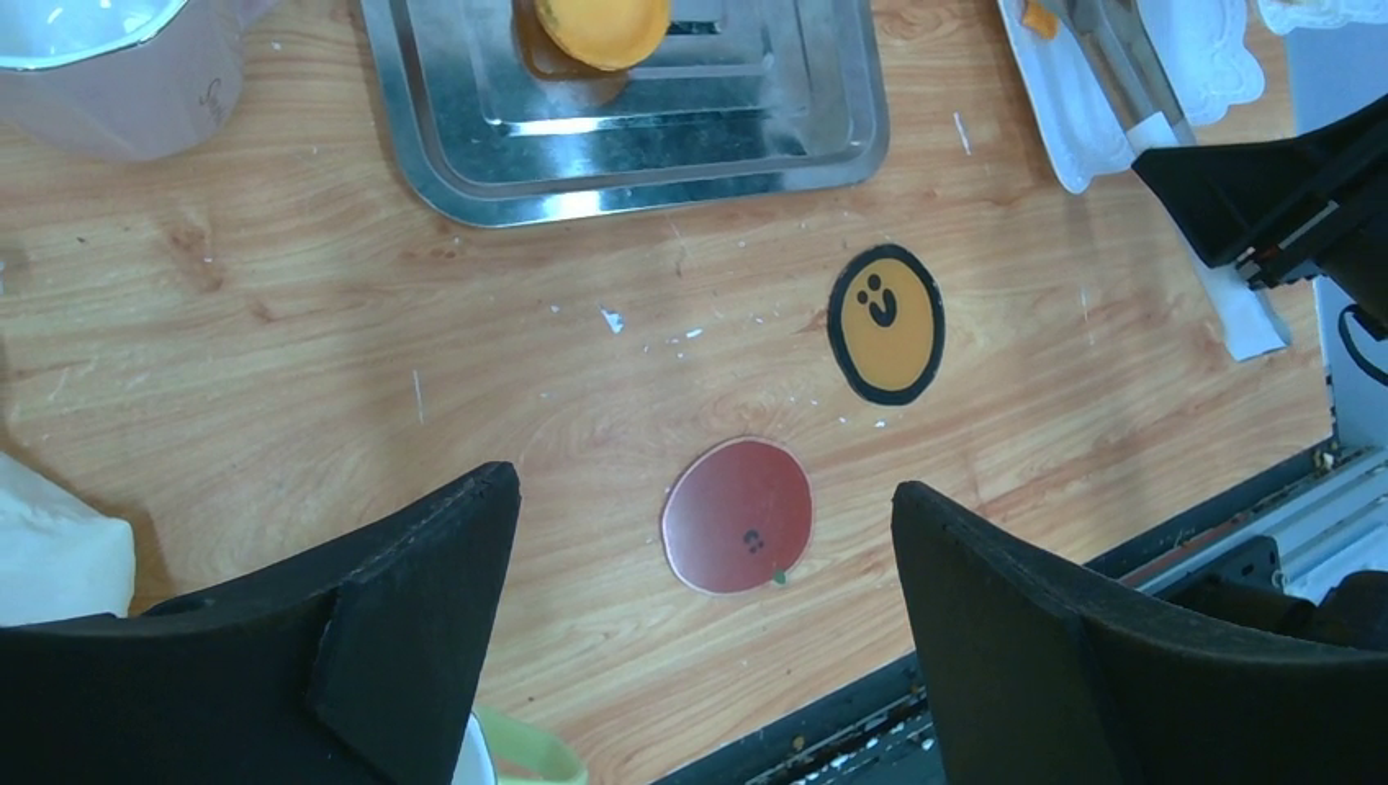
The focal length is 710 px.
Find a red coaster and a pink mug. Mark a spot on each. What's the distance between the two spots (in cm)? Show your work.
Red coaster: at (739, 507), depth ≈ 36.6 cm
Pink mug: at (118, 66), depth ≈ 17.3 cm
Offset across the image ≈ 21.4 cm
Depth offset = 36.6 - 17.3 = 19.3 cm
Total distance = √(offset across the image² + depth offset²) = √(21.4² + 19.3²) = 28.8 cm
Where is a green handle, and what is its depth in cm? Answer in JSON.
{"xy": [522, 744], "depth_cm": 25.1}
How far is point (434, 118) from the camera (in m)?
0.300
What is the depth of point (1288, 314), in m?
0.584
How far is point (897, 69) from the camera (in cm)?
40.8
